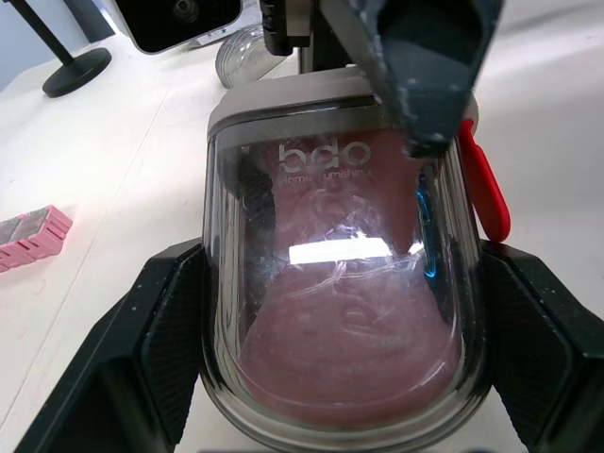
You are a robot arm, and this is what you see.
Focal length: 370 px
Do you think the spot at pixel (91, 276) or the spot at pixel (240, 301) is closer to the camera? The spot at pixel (240, 301)
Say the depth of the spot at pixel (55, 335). Approximately 21.7cm
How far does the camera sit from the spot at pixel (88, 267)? Approximately 24.6cm
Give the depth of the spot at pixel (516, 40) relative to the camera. Approximately 27.2cm
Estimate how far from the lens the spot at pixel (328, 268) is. Approximately 8.2cm
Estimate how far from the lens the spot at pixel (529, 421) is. Approximately 6.7cm
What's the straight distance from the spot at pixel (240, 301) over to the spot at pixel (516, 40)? Approximately 30.1cm
